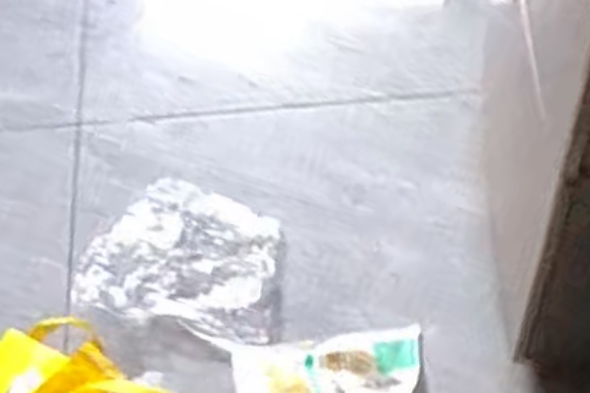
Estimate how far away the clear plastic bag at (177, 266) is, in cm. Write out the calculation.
Edges: (77, 262), (280, 314)
True size: about 34.9 cm
Size in pixels = sqrt((280 - 77)^2 + (314 - 262)^2) = 210 px
Focal length: about 900 px
Depth = focal length * true size / size in pixels = 900 * 34.9 / 210 = 149.6 cm
